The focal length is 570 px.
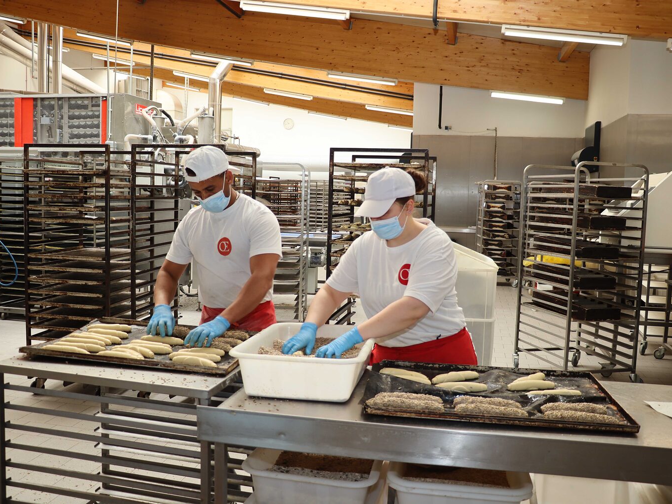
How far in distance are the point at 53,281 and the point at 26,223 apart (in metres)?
0.53

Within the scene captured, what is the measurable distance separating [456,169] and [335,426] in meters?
10.4

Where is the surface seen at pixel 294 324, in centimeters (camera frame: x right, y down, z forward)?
(-16, 28, 222)

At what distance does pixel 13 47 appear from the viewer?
996 cm

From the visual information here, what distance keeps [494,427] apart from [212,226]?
1.75 meters

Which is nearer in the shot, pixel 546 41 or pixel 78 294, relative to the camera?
pixel 78 294

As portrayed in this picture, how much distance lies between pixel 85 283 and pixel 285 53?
542 centimetres

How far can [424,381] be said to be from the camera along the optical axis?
6.10 ft

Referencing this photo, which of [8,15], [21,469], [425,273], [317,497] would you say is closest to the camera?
[317,497]

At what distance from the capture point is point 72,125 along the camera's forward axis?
699 centimetres

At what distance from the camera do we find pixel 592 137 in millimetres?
9525

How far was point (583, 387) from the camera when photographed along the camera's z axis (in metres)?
1.83

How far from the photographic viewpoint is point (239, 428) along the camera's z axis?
64.2 inches

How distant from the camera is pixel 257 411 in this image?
1615 millimetres

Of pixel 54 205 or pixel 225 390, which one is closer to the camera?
pixel 225 390

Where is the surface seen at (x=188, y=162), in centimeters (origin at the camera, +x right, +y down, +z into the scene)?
(-69, -42, 264)

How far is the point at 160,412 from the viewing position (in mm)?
3880

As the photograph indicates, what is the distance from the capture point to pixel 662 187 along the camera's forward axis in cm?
504

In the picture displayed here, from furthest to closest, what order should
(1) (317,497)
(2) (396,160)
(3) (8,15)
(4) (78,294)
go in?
(2) (396,160) > (3) (8,15) > (4) (78,294) > (1) (317,497)

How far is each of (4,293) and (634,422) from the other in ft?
22.6

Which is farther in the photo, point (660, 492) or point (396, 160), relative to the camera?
point (396, 160)

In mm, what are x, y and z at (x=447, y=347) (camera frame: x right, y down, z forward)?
(470, 399, 2375)

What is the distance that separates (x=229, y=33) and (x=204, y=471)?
7615 mm
